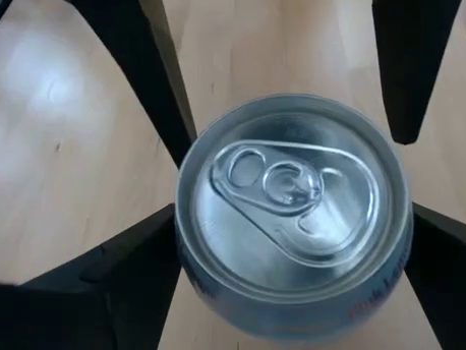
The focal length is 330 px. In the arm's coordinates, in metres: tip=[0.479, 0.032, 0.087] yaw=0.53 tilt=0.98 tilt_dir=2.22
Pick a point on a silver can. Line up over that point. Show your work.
Silver can: pixel (294, 221)
Spot straight below the gripper: (291, 223)
Error right in the image ≈ 0.003 m
Error up in the image ≈ -0.011 m
Image right, in the arm's axes = (cos(yaw), sin(yaw)) = (cos(0.53), sin(0.53)) = (0.863, 0.506)
Image up, in the arm's axes = (-sin(yaw), cos(yaw)) = (-0.506, 0.863)
Move = error right · image right + error up · image up = 0.003 · (0.863, 0.506) + (-0.011) · (-0.506, 0.863) = (0.008, -0.008) m
New position = tip + move = (0.479, 0.032) + (0.008, -0.008) = (0.487, 0.024) m
Length of the move = √(0.008² + (-0.008)²) = 0.011 m
Lined up before the move (within 0.02 m)? 0.011 < 0.02, so yes
